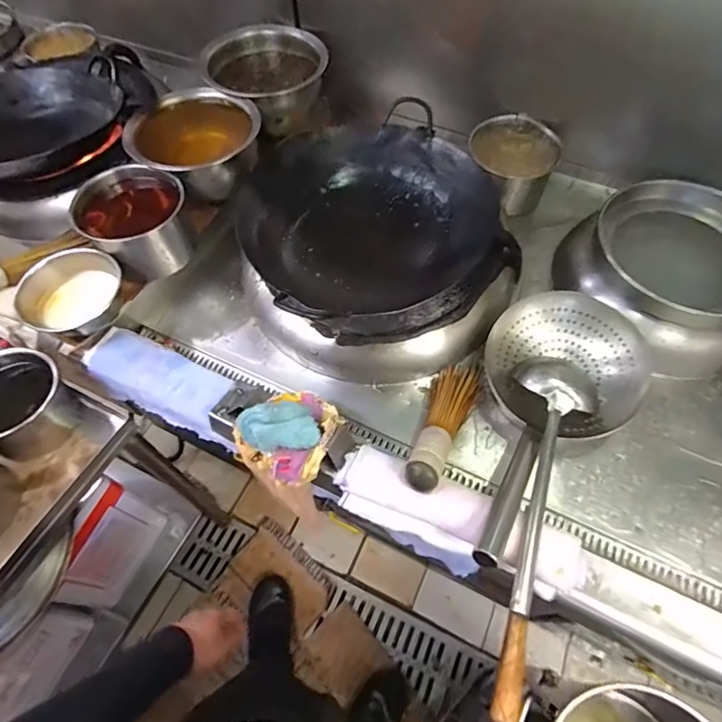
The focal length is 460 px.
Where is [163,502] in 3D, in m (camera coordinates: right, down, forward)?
(-0.576, 0.409, 1.400)

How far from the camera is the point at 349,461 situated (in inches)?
26.56

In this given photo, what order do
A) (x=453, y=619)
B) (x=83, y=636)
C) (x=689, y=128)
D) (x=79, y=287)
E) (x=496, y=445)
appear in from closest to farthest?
(x=496, y=445) → (x=79, y=287) → (x=689, y=128) → (x=83, y=636) → (x=453, y=619)

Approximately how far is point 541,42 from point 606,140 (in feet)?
0.940

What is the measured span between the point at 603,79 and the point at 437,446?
0.979m

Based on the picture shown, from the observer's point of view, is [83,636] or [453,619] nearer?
[83,636]

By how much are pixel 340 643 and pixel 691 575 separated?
36.63 inches

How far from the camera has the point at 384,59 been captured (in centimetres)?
124.7

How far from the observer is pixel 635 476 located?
76.1 cm

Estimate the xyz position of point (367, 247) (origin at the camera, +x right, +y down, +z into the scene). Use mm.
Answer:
(13, -225, 896)

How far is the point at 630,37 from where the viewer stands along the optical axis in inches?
37.75

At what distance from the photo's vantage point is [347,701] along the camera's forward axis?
123.9 centimetres

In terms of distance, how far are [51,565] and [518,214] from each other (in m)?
1.148

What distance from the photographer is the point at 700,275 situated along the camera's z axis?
854mm

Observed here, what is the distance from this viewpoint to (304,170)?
873 mm

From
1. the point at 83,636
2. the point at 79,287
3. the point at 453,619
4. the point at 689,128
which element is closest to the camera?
the point at 79,287

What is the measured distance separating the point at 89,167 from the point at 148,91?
0.273 m

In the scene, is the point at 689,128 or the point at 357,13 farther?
the point at 357,13

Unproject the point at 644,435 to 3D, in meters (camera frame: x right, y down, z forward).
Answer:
(0.481, 0.125, 0.776)

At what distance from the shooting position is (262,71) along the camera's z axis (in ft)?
3.538

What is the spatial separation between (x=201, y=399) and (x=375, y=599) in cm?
88.3

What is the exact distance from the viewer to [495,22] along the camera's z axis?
109.4cm
